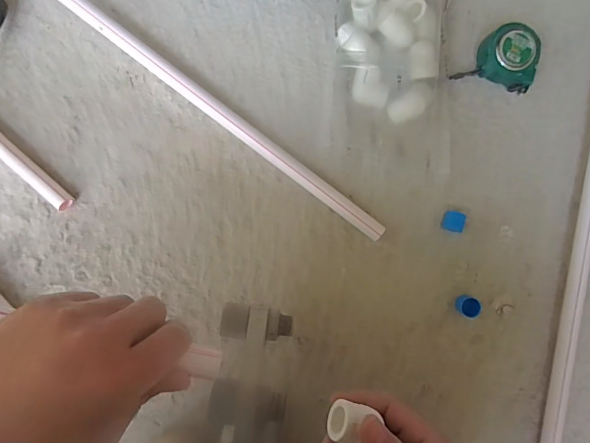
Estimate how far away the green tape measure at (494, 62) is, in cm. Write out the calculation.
Opposite edges: (450, 75), (526, 92)
Real span: about 9.1 cm
Span in the image = sqrt((526 - 450)^2 + (92 - 75)^2) = 78 px
Focal length: about 420 px
Distance = focal length * real span / span in the image = 420 * 9.1 / 78 = 49.0 cm
